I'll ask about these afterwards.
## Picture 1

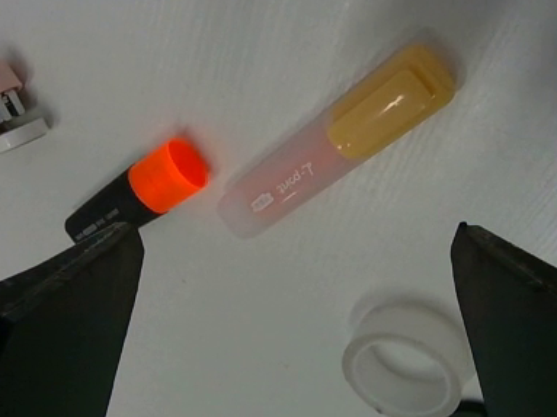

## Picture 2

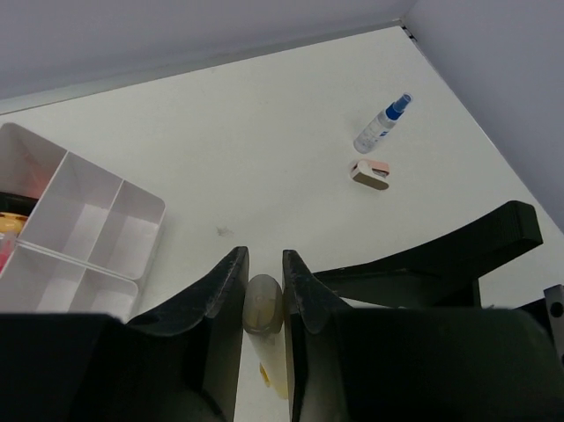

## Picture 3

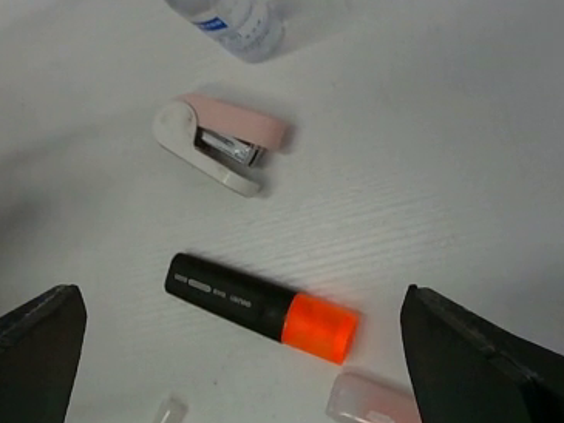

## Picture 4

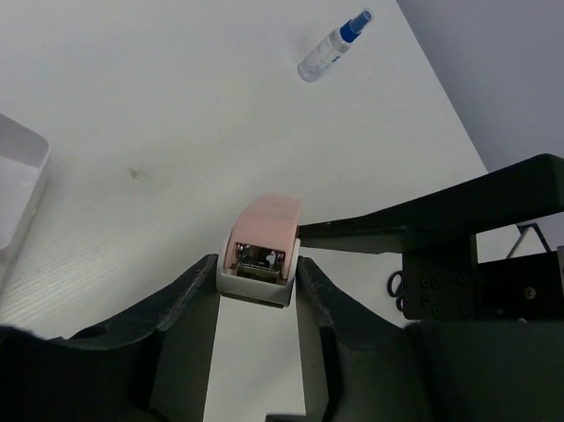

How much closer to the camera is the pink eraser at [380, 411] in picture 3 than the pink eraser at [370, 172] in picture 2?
256 millimetres.
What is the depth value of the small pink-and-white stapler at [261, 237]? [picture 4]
About 130 millimetres.
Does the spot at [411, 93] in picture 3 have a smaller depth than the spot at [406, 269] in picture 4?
No.
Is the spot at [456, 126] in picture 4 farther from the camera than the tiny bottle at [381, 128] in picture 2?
Yes.
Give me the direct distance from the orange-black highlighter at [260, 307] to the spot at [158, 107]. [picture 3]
About 132 millimetres.
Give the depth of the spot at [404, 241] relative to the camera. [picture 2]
About 551 millimetres.
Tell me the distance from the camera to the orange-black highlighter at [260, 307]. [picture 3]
About 308 millimetres.
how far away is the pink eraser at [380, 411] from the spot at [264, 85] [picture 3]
About 177 millimetres.
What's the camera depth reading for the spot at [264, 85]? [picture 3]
About 331 millimetres.
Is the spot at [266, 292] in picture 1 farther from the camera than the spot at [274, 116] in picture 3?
No.
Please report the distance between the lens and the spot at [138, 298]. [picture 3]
About 347 millimetres.
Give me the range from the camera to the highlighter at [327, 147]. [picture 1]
About 212 millimetres.
